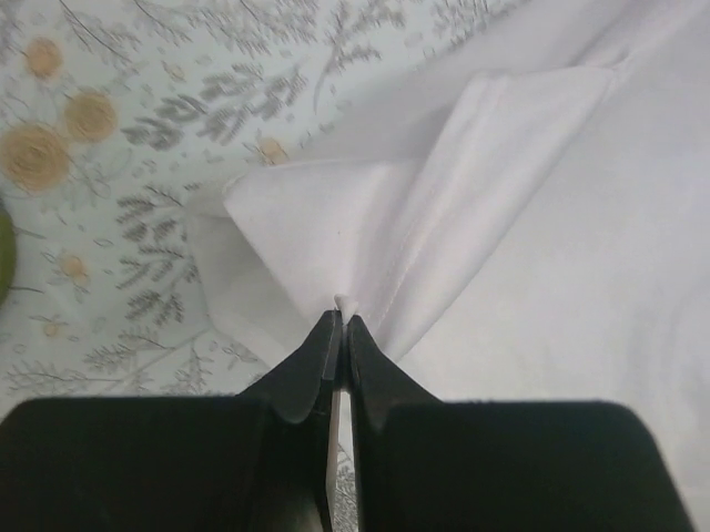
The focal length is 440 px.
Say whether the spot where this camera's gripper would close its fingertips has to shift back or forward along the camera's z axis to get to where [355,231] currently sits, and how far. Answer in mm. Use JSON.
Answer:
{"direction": "forward", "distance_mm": 51}

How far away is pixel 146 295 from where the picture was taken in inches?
10.40

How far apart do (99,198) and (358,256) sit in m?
0.165

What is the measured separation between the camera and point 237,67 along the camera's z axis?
0.819ft

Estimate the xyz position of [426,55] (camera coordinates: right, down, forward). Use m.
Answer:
(0.047, -0.127, 0.256)

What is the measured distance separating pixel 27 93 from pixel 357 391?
27.4cm

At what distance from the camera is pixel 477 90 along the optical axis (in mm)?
210

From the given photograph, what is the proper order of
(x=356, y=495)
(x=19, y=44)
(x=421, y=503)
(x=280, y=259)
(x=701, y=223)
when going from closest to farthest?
(x=421, y=503) → (x=356, y=495) → (x=280, y=259) → (x=19, y=44) → (x=701, y=223)

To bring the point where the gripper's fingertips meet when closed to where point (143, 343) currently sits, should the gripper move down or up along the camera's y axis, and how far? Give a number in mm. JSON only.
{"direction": "down", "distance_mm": 27}

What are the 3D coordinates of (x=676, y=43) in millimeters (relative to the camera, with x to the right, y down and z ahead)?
(203, -139, 264)

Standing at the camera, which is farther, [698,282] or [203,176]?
[698,282]

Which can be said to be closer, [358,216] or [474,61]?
[358,216]

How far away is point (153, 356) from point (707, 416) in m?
0.378

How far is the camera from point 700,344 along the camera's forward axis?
29.4cm

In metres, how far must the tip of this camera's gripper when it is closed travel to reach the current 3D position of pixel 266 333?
0.133

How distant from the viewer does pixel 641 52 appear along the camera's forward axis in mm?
264

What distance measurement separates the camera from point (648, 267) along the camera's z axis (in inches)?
11.17

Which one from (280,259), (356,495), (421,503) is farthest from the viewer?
(280,259)

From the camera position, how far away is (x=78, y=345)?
266 mm

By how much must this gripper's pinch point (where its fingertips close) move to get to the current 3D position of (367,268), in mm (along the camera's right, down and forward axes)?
(11, -19, 49)

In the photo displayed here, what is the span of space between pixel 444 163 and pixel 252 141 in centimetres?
11.6

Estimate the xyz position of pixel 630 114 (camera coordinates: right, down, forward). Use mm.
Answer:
(178, -97, 269)

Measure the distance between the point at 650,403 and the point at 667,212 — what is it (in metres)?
0.132

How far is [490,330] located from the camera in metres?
0.282

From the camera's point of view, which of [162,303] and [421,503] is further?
[162,303]

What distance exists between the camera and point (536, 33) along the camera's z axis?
25.8cm

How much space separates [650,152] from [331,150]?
20.3 cm
